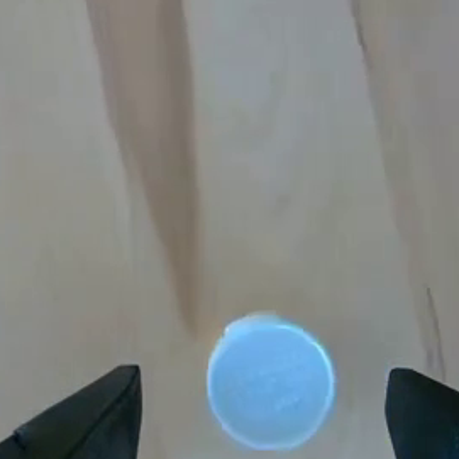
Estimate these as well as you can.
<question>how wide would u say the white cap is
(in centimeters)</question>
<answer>The white cap: about 2.6 centimeters.</answer>
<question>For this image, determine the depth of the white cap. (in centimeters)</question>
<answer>That's 11.2 centimeters.</answer>
